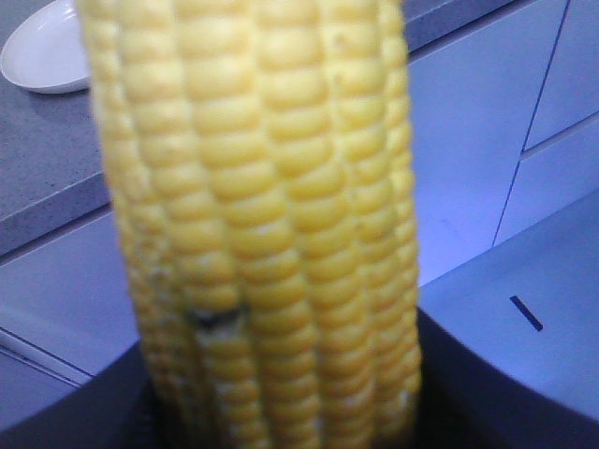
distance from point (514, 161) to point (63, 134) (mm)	808
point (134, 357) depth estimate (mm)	89
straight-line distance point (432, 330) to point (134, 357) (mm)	58
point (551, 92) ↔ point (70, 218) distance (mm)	766
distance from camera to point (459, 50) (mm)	602
